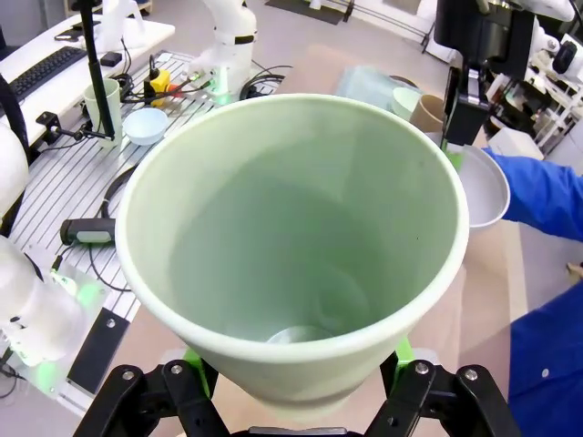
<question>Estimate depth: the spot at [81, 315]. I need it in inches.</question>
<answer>19.2 inches</answer>
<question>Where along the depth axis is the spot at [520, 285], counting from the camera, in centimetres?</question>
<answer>179.8 centimetres</answer>
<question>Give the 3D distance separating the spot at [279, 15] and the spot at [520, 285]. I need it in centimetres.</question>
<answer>349.1 centimetres</answer>
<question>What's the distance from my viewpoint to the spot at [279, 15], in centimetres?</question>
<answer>317.5 centimetres</answer>
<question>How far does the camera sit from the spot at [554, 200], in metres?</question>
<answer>0.361 metres</answer>
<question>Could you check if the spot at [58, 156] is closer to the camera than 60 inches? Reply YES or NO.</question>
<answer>YES</answer>
